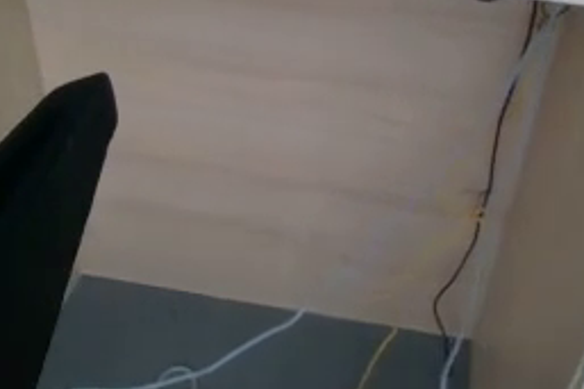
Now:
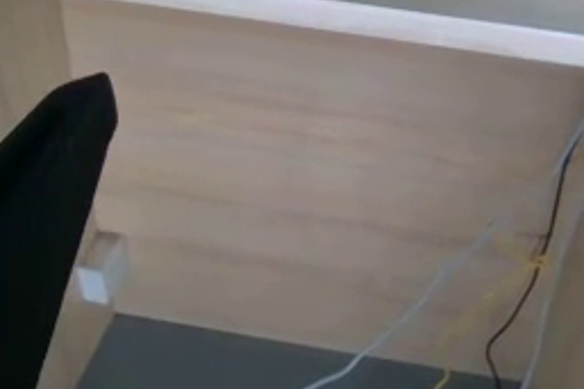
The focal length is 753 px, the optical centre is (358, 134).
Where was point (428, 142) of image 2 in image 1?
[370, 101]
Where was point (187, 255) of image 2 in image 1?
[147, 215]
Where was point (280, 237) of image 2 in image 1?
[235, 196]
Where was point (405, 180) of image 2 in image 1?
[351, 139]
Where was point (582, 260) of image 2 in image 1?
[515, 212]
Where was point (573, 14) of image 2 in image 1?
out of view
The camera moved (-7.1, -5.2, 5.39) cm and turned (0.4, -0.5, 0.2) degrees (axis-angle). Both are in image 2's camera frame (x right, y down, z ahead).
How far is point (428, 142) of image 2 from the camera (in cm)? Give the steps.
Match in image 1: (370, 101)
Lens distortion: small
Corrected for the turn = (370, 101) rotated by (-0.4, 0.5, -0.2) degrees = (376, 106)
Parallax in x = 376 − 428 = -52 px
Pixels from centre = 376 − 358 = 18 px
Depth = (focal length × move right − pixels from centre × move ahead) ÷ parallax = (753 × (-7.1) − 18 × 5.39) ÷ (-52) = (-5346.3 − 97.02) ÷ (-52) = -5443.32 ÷ (-52) = 104.7 cm
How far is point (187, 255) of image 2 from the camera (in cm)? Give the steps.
Match in image 1: (147, 215)
Lens distortion: small
Corrected for the turn = (147, 215) rotated by (-0.4, 0.5, -0.2) degrees = (154, 221)
Parallax in y = 221 − 255 = -34 px
Pixels from centre = 221 − 134 = 87 px
Depth = (focal length × move down − pixels from centre × move ahead) ÷ parallax = (753 × (-5.2) − 87 × 5.39) ÷ (-34) = (-3915.6 − 468.93) ÷ (-34) = -4384.53 ÷ (-34) = 129.0 cm
